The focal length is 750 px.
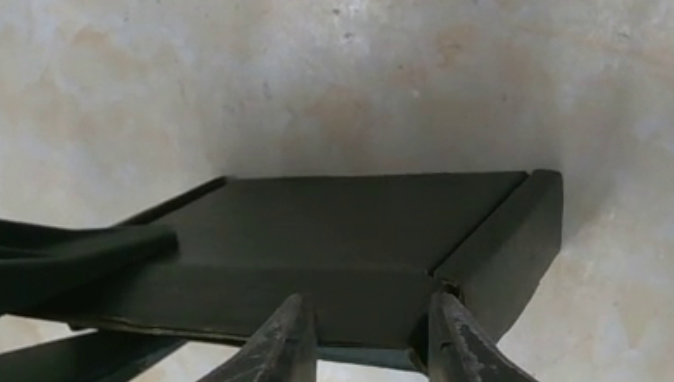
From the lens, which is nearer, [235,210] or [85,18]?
[235,210]

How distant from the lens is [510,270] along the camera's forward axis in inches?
7.33

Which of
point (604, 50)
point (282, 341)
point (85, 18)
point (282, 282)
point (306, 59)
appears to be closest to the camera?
point (282, 341)

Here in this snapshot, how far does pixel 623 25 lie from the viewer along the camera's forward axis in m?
0.202

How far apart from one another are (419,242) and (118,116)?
0.566 feet

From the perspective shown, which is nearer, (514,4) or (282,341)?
(282,341)

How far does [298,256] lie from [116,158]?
154 mm

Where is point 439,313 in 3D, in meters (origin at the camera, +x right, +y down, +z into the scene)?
(0.018, 0.021, 0.127)

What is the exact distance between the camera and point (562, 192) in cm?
22.0

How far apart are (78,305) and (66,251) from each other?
0.017 metres

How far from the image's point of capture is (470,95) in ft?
0.755

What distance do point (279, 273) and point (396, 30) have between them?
0.096m

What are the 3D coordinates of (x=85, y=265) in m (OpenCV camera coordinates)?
(-0.064, 0.019, 0.196)

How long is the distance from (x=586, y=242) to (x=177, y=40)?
0.165 metres

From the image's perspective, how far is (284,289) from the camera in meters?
0.175

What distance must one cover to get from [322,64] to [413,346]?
13.3 cm

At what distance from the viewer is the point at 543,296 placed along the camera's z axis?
23.5 centimetres

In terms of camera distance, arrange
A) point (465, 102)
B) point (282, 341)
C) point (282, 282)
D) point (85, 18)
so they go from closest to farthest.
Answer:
1. point (282, 341)
2. point (282, 282)
3. point (465, 102)
4. point (85, 18)

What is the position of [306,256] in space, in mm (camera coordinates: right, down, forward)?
(-7, 16, 189)

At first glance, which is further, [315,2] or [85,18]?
[85,18]

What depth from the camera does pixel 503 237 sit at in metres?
0.183

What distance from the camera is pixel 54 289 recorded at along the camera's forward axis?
0.189m

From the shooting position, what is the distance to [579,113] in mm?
214
